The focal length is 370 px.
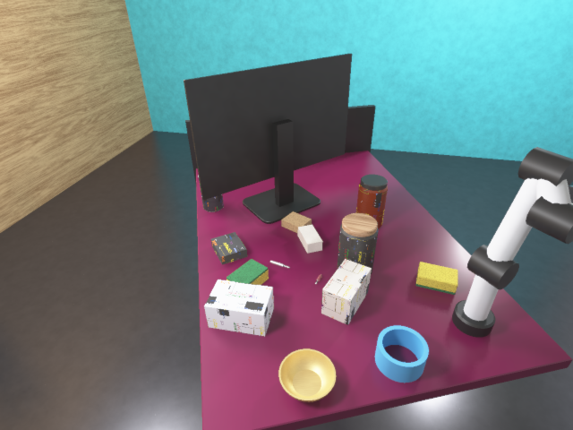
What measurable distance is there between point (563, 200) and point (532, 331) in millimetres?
331

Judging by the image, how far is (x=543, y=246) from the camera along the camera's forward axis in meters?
2.414

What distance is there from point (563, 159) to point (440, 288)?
1.276 feet

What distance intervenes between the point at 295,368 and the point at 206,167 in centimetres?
56.5

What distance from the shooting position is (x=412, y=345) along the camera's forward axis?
0.746 metres

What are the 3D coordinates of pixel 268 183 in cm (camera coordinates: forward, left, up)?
(135.3, 6.6, 11.5)

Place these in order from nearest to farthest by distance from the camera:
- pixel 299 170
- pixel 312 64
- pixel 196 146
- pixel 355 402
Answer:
pixel 355 402, pixel 196 146, pixel 312 64, pixel 299 170

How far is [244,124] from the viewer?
3.342ft

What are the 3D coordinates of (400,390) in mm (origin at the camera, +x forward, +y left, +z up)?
(684, -208, -320)

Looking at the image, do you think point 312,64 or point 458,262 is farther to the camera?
point 312,64

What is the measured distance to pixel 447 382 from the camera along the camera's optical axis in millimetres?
696

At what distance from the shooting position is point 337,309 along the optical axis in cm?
80.4

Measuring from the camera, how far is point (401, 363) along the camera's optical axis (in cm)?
67.6

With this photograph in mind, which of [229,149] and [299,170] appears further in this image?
[299,170]

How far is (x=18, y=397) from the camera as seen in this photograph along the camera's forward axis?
1610 mm

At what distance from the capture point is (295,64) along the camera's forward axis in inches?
40.36

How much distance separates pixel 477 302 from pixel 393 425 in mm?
991
